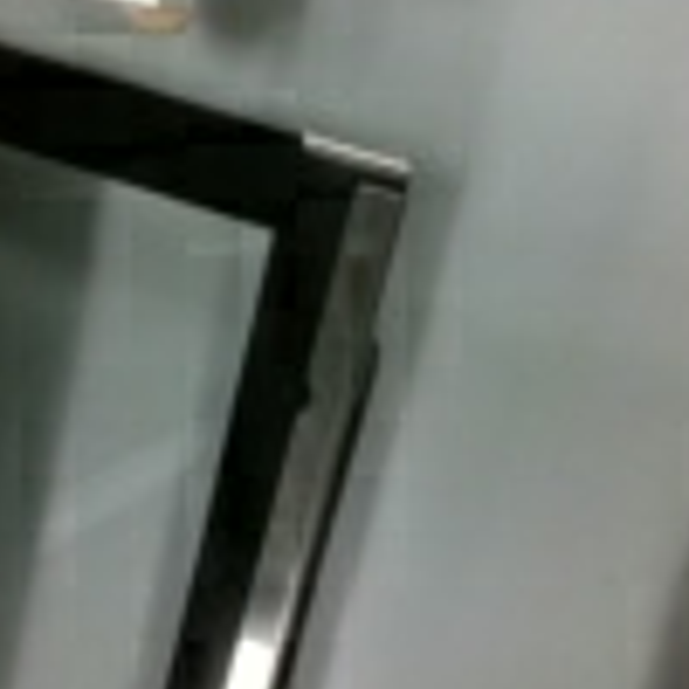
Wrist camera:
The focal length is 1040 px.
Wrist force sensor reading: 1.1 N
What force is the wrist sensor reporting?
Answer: The wrist sensor is reporting a force of 1.1 N.
From the camera's viewpoint, is the surface at 678,630 closer in than the surface at 299,203?
Answer: no
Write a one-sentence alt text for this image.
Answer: A blurry close-up shows the corner of a dark frame with a shiny metallic edge against a plain pale surface.
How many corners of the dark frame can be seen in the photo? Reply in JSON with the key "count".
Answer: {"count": 1}
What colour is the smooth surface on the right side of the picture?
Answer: Pale grey
